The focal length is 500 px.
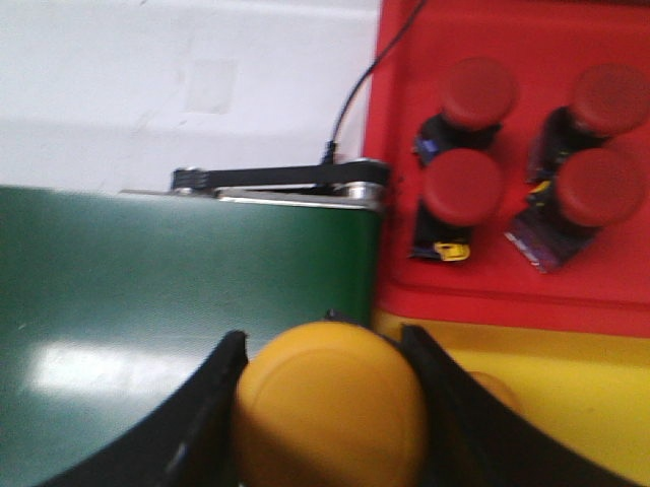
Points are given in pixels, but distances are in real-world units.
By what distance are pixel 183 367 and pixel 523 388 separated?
0.587 ft

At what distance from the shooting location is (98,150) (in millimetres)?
332

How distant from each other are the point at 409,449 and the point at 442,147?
0.711 ft

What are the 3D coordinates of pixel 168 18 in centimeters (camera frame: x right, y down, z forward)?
(-11.1, -15.4, 36.5)

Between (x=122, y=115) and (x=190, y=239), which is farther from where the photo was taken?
(x=122, y=115)

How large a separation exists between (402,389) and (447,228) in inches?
6.86

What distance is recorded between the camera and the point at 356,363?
0.088m

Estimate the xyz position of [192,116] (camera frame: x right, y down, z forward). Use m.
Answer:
(-0.087, -0.078, 0.338)

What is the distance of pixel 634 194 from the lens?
0.224m

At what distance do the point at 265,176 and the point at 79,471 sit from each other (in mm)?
200

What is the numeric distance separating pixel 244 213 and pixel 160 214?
0.039 meters

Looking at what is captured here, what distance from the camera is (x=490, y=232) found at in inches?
11.77

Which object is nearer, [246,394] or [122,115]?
[246,394]

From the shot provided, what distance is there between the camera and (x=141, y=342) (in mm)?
220

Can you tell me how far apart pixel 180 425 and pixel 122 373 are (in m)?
0.157

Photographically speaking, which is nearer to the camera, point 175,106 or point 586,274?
point 586,274

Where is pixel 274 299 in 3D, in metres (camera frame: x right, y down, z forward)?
(-0.021, 0.030, 0.224)

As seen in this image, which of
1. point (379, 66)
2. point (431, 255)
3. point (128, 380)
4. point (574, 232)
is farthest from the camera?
point (379, 66)

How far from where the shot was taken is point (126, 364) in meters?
0.217

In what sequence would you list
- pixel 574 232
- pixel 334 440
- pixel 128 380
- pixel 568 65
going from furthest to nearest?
pixel 568 65
pixel 574 232
pixel 128 380
pixel 334 440

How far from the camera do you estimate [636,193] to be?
0.735 feet

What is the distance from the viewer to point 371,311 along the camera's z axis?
8.87 inches

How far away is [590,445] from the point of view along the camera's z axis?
26.1cm
